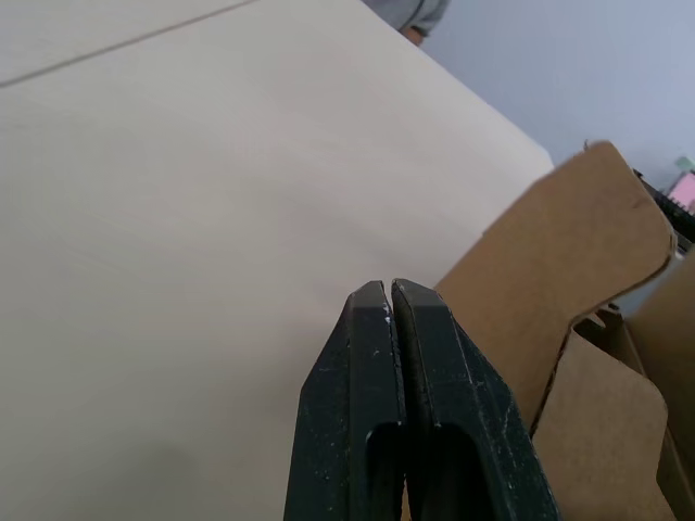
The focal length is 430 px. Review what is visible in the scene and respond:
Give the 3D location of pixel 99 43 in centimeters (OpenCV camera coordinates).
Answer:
(-11.9, -10.3, 20.2)

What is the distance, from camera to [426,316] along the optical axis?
72 millimetres

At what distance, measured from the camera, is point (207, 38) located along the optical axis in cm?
26.3

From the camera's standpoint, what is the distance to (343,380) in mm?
65

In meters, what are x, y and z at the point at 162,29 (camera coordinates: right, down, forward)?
(-0.106, -0.131, 0.242)

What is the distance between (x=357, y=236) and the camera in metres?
0.210

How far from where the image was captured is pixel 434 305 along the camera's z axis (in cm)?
7.5

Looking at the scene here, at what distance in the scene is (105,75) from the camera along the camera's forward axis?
190 mm

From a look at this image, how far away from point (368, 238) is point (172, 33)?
16.7cm

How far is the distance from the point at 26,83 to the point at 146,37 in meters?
0.087

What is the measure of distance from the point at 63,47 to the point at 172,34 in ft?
0.231

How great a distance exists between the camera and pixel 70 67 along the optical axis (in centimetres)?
18.2

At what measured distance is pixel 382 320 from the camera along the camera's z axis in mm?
73

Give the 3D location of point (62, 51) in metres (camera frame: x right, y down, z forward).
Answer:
(-0.125, -0.091, 0.185)

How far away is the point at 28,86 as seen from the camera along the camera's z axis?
0.532ft
